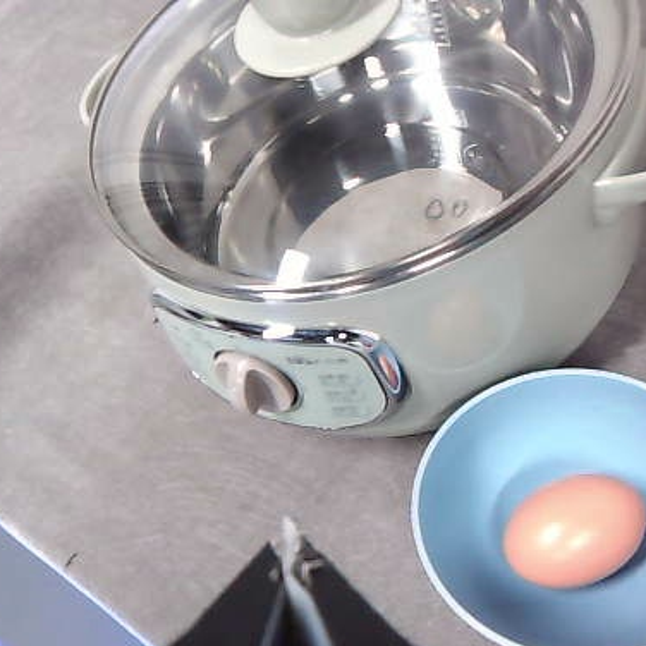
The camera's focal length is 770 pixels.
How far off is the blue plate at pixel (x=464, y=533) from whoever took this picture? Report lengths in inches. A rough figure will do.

Around 13 in.

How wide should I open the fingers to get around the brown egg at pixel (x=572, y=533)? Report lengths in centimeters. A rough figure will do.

Close to 4 cm.

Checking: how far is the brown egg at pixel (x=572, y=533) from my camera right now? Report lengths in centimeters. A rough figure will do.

The brown egg at pixel (x=572, y=533) sits about 31 cm away.

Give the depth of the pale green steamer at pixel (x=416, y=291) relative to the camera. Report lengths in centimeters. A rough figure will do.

Roughly 29 cm.

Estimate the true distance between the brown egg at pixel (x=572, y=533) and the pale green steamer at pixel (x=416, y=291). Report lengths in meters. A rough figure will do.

roughly 0.12 m

